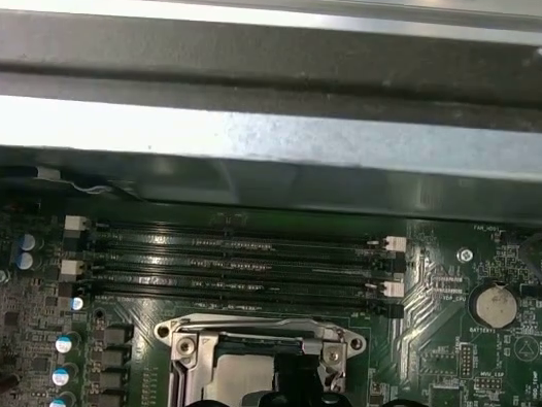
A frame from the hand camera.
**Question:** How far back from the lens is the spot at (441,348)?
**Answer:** From the viewpoint of this photo, the spot at (441,348) is 20 cm away.

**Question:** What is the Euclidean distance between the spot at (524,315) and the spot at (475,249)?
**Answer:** Measured in 3D, the distance from the spot at (524,315) to the spot at (475,249) is 4 cm.

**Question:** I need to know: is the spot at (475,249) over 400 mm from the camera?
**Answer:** No

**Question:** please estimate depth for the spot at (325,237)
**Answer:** The spot at (325,237) has a depth from the camera of 20 cm.

